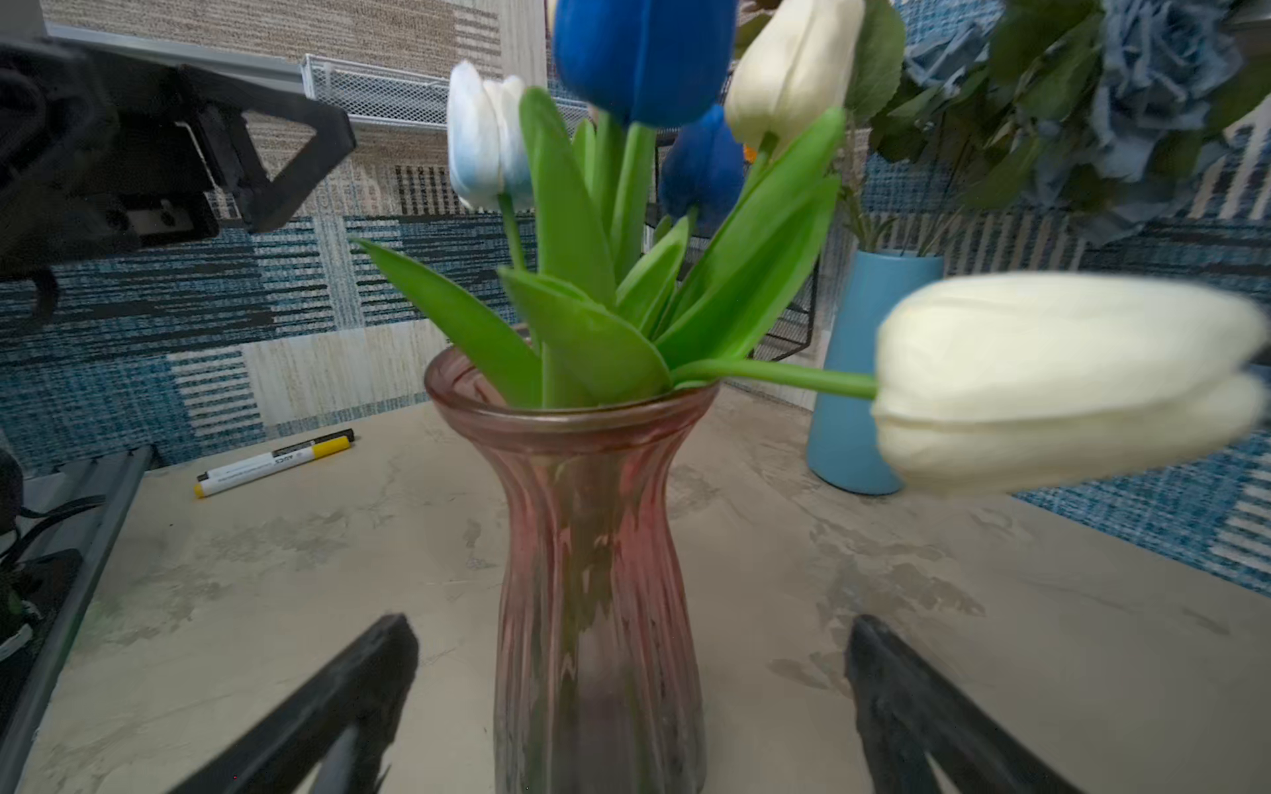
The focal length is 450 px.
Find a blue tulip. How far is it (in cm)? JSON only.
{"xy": [642, 53], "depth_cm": 7.7}
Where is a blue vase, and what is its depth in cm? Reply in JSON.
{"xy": [845, 458], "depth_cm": 44.3}
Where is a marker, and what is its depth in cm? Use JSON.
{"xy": [258, 467], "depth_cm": 48.4}
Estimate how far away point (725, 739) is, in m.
0.250
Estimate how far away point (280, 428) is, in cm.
63.2
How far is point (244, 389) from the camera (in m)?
0.597
